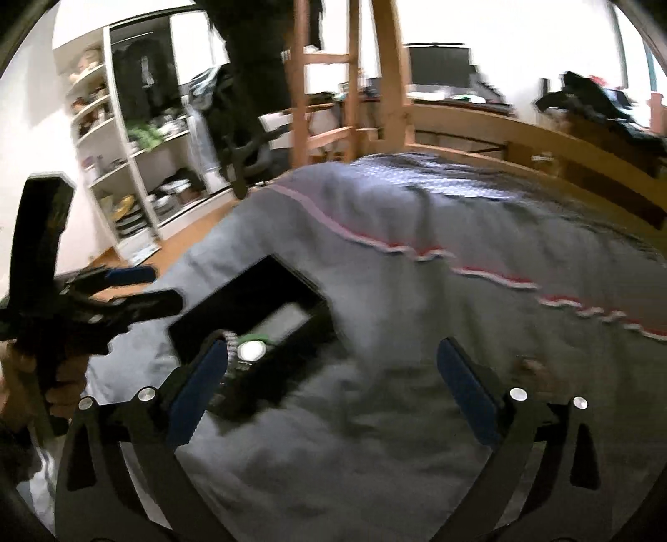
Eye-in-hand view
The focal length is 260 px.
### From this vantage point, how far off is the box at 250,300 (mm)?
Somewhere near 328 mm.

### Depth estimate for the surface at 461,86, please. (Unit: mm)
The depth is 1265 mm.

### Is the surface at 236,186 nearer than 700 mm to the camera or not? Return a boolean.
false

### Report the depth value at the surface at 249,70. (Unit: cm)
Somewhere near 40.0 cm.

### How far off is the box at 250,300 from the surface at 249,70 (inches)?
They're about 18.4 in apart.

